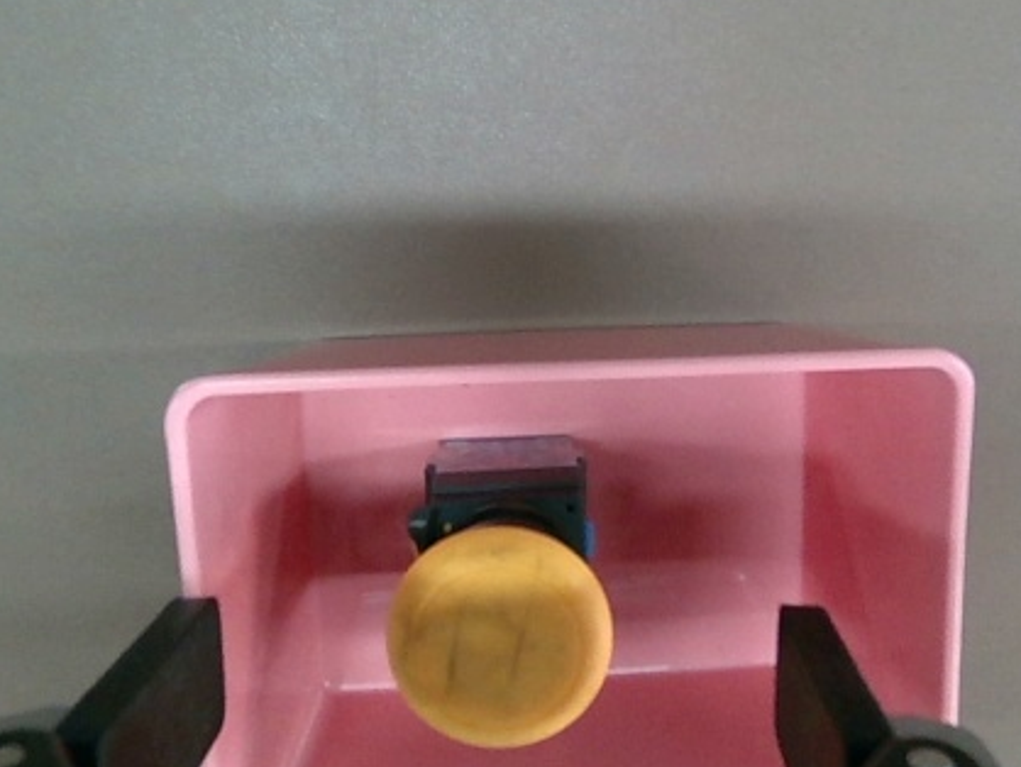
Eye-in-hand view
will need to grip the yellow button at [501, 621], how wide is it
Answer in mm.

37

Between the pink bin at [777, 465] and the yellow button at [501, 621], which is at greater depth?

pink bin

